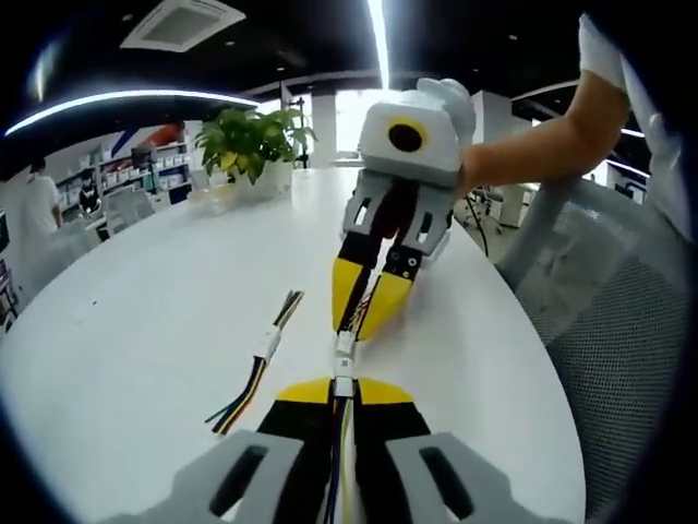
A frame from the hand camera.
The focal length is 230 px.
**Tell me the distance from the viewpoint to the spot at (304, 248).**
340mm.

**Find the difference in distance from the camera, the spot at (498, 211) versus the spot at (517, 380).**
2853mm.

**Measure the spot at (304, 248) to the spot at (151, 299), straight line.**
241mm.

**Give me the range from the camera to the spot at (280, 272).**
278mm.

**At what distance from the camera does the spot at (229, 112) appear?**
503mm.

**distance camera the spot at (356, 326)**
150mm.

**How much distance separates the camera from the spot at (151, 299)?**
222mm.

